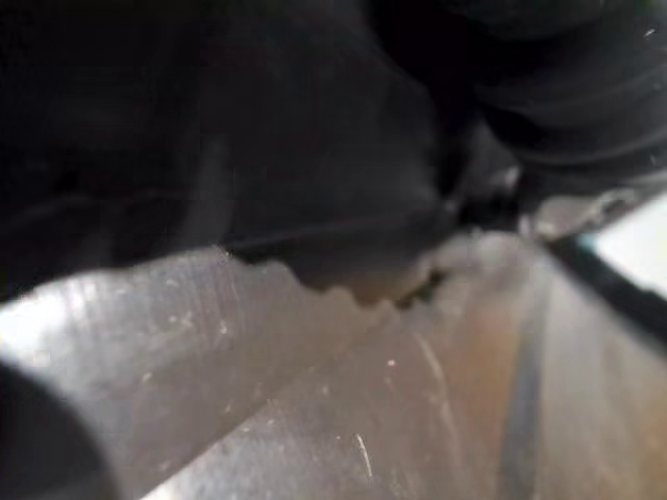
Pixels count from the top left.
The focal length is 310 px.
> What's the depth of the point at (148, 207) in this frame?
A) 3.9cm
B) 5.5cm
B) 5.5cm
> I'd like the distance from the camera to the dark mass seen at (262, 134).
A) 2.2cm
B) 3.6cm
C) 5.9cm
C) 5.9cm
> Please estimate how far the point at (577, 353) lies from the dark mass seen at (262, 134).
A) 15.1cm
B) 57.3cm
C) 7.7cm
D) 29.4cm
A) 15.1cm
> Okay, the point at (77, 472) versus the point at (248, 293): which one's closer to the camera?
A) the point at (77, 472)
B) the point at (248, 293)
A) the point at (77, 472)
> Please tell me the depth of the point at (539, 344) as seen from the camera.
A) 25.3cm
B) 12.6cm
B) 12.6cm
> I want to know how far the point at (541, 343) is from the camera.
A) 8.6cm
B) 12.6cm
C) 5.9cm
B) 12.6cm
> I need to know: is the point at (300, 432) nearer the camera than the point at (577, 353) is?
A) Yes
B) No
A) Yes
